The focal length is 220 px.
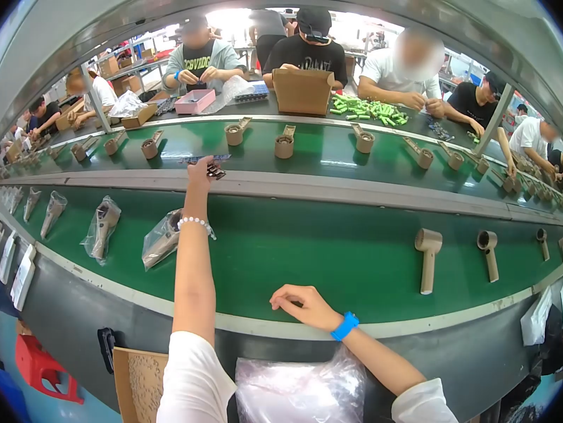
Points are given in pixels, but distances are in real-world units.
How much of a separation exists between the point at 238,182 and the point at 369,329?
49.1 cm

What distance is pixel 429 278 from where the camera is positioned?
392 mm

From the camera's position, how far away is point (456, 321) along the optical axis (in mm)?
339

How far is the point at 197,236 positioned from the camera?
0.353 metres

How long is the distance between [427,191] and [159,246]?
2.576ft

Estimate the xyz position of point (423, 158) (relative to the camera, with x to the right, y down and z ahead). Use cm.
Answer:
(52.3, -19.3, 65.2)

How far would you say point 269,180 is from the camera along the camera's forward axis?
0.591 m

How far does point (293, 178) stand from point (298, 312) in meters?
0.359

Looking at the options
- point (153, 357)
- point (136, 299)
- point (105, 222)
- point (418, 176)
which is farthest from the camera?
point (418, 176)

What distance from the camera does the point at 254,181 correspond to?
595mm

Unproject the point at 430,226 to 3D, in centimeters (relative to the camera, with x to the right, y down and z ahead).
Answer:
(42.4, 4.4, 50.8)

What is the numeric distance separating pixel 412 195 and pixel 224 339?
0.634 meters

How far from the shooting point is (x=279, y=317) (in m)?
0.360

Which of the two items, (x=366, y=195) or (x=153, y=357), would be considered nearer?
(x=153, y=357)

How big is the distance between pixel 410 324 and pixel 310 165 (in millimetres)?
638

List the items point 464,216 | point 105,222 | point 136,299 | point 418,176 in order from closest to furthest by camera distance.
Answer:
point 136,299, point 105,222, point 464,216, point 418,176

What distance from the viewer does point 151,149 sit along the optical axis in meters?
0.688

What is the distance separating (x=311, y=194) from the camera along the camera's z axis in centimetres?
57.5

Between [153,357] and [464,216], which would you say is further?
[464,216]

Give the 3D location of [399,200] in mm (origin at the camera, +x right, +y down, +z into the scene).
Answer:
(344, -30, 566)

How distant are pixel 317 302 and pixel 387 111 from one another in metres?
0.940

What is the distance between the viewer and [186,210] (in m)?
0.397

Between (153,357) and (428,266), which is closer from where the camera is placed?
(153,357)
